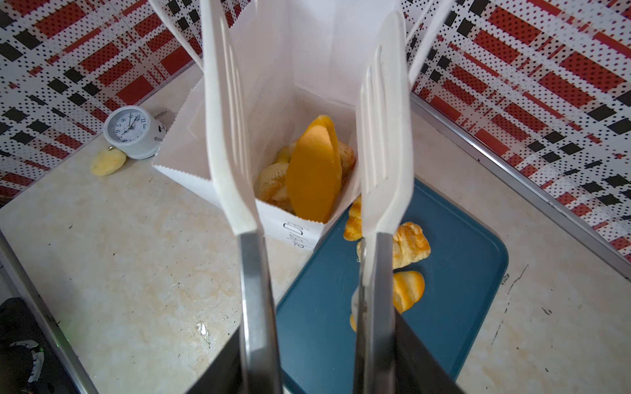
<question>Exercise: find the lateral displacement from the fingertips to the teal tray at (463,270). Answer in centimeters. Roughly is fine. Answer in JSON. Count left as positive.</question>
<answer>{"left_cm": -25}</answer>
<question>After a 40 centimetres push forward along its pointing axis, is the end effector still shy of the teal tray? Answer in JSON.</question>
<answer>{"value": false}</answer>
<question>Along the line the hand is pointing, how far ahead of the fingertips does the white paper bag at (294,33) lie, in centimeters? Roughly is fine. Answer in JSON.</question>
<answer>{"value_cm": 24}</answer>
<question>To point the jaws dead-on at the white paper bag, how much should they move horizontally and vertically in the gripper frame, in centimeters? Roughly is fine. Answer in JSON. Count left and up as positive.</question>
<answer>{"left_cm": 3, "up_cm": 13}</answer>
